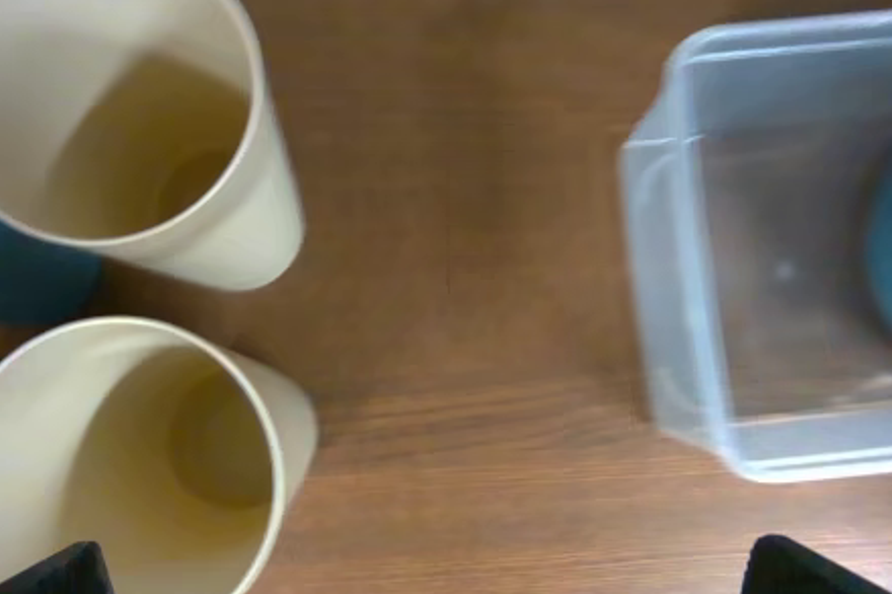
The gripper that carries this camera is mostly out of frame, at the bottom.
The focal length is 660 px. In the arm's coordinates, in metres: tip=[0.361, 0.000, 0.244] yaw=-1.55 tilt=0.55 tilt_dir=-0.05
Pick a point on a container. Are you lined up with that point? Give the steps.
Container: at (791, 388)
Going straight down, the gripper lands at: (414, 453)
Offset right in the image ≈ 0.208 m
Offset up in the image ≈ 0.036 m
Image right, in the arm's axes = (cos(yaw), sin(yaw)) = (cos(-1.55), sin(-1.55)) = (0.021, -1.000)
Image up, in the arm's axes = (-sin(yaw), cos(yaw)) = (1.000, 0.021)
Move = offset right × image right + offset up × image up = 0.208 × (0.021, -1.000) + 0.036 × (1.000, 0.021) = (0.040, -0.207) m
Goal = tip + move = (0.361, 0.000) + (0.040, -0.207) = (0.401, -0.207) m
Length of the move = √(0.040² + (-0.207)²) = 0.211 m
Lined up (within 0.02 m)? 0.211 ≥ 0.02, so no
